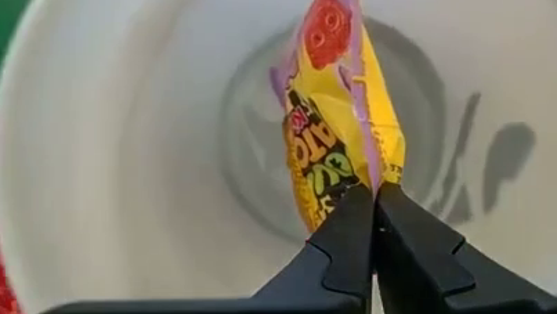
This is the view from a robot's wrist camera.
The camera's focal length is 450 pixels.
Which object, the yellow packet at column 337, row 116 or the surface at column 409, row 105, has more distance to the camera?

the surface at column 409, row 105

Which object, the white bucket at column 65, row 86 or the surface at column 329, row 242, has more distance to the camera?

the white bucket at column 65, row 86

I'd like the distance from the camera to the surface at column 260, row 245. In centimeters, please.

22.7 centimeters

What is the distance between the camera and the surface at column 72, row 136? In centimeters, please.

12.8 centimeters

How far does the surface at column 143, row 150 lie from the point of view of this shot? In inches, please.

6.3 inches

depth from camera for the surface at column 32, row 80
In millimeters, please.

114 millimeters

